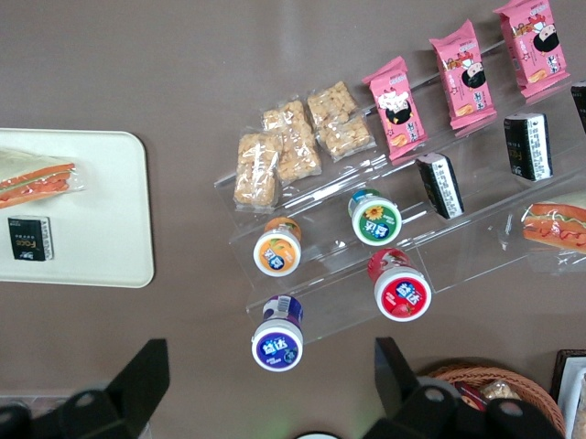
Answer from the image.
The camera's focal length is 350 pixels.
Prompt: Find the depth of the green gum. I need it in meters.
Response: approximately 0.398 m

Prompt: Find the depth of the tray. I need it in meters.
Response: approximately 0.585 m

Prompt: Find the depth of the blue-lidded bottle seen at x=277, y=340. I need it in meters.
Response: approximately 0.371 m

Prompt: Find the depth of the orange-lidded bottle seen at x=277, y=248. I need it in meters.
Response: approximately 0.410 m

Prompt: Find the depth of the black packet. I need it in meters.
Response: approximately 0.415 m

